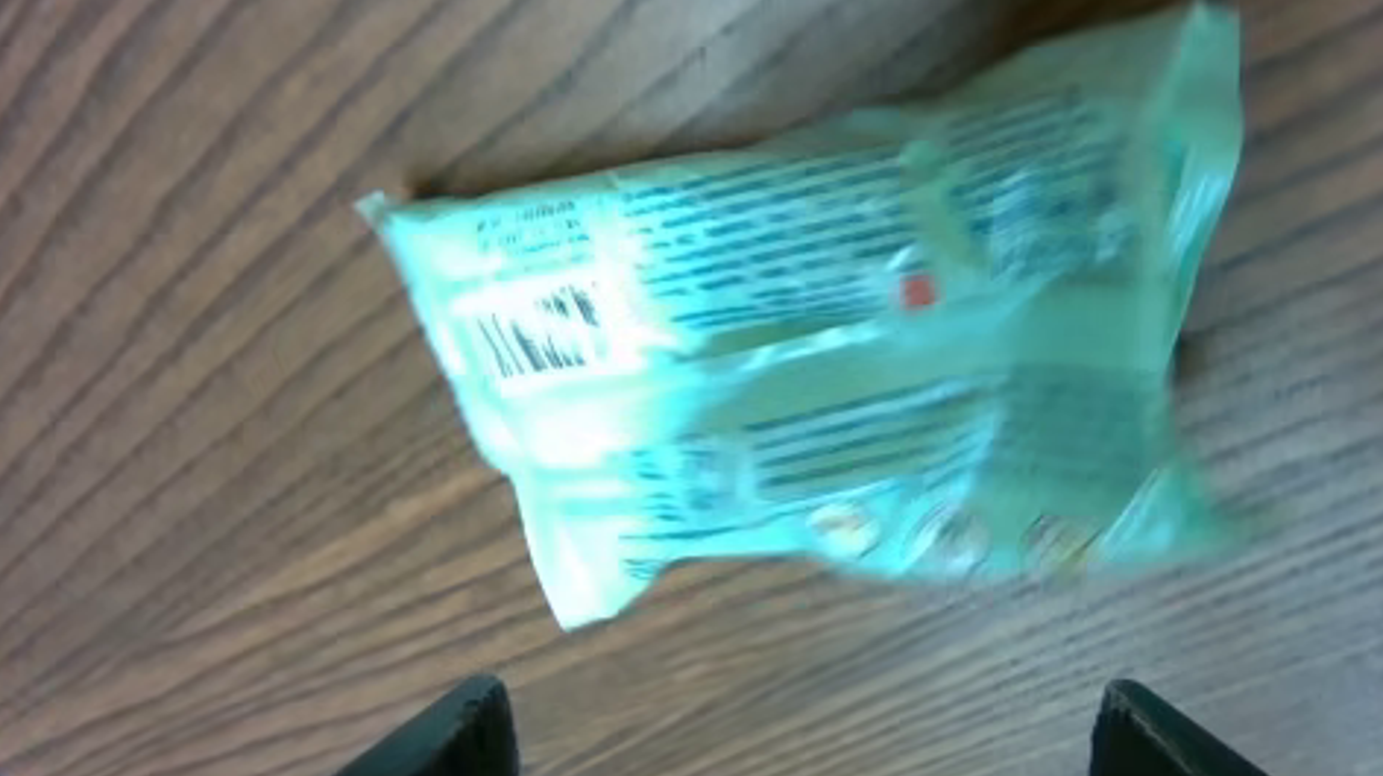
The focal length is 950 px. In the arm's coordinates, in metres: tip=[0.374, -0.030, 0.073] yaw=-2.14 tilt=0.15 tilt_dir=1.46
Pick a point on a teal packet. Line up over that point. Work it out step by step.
Teal packet: at (801, 344)
Going straight down, the gripper lands at: (847, 448)
Offset right in the image ≈ -0.007 m
Offset up in the image ≈ 0.015 m
Image right, in the arm's axes = (cos(yaw), sin(yaw)) = (cos(-2.14), sin(-2.14)) = (-0.539, -0.842)
Image up, in the arm's axes = (-sin(yaw), cos(yaw)) = (0.842, -0.539)
Move = offset right × image right + offset up × image up = -0.007 × (-0.539, -0.842) + 0.015 × (0.842, -0.539) = (0.016, -0.002) m
Goal = tip + move = (0.374, -0.030) + (0.016, -0.002) = (0.390, -0.032) m
Length of the move = √(0.016² + (-0.002)²) = 0.016 m
Lined up before moving (within 0.02 m)? 0.016 < 0.02, so yes
